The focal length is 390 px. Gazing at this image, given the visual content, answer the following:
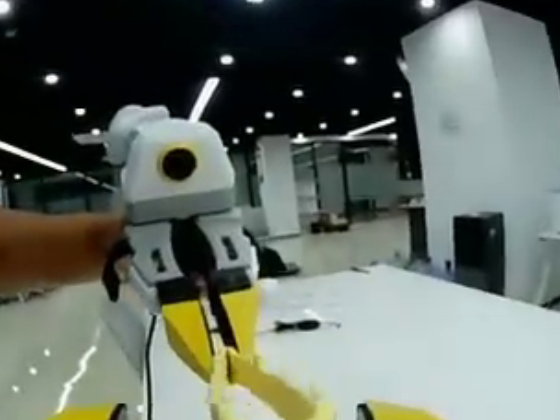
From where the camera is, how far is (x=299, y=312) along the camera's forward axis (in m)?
1.345

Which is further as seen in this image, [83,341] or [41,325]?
[41,325]

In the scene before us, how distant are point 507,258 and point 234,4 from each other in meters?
2.932

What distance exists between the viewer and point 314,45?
150.74 inches

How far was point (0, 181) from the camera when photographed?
16.685 ft

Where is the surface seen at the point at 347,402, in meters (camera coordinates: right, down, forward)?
(0.144, 0.388, 0.717)

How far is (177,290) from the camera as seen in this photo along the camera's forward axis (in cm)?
20.6

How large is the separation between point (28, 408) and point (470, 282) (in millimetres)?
3392

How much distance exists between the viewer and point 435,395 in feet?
2.266

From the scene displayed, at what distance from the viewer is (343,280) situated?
68.87 inches

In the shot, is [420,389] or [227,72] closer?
[420,389]

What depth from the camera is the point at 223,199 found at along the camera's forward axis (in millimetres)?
268

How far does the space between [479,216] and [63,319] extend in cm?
459.9

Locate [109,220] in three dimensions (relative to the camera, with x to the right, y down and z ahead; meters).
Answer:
(-0.155, 0.008, 0.333)

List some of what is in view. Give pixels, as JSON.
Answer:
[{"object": "pale food", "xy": [256, 408]}]

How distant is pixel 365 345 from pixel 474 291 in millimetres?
604

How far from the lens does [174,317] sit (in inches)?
7.37

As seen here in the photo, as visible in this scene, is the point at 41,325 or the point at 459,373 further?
the point at 41,325
